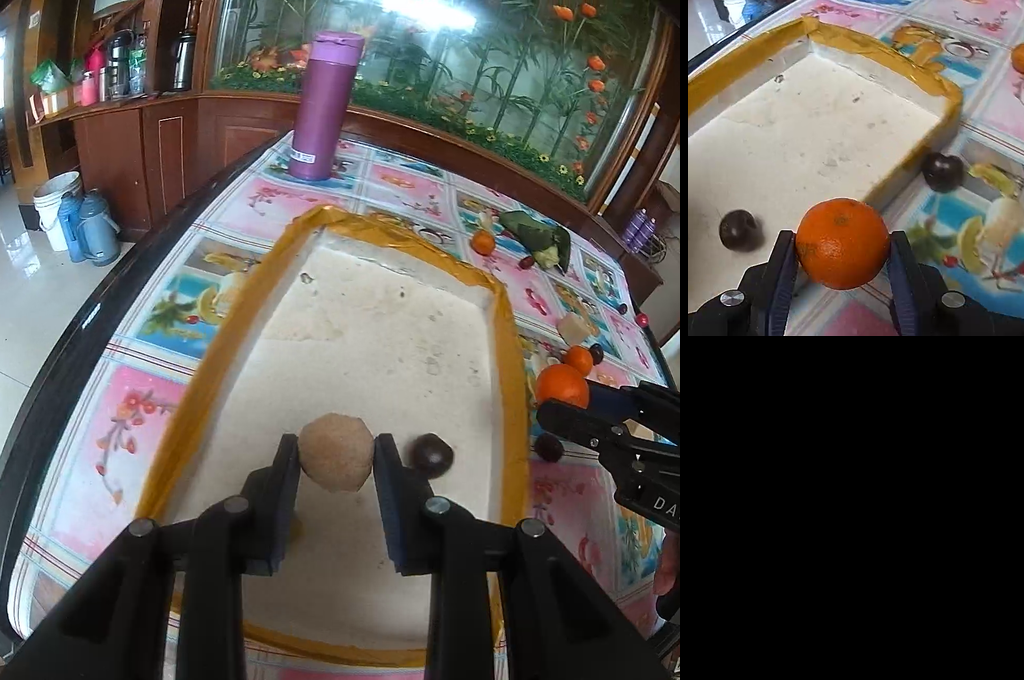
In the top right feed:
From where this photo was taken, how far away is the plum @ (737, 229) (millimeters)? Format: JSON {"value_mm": 184}
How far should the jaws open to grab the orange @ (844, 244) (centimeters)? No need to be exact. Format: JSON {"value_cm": 3}
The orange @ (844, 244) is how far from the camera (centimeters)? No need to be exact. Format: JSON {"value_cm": 10}
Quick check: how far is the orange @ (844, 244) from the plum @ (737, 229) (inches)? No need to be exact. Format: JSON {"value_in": 4}
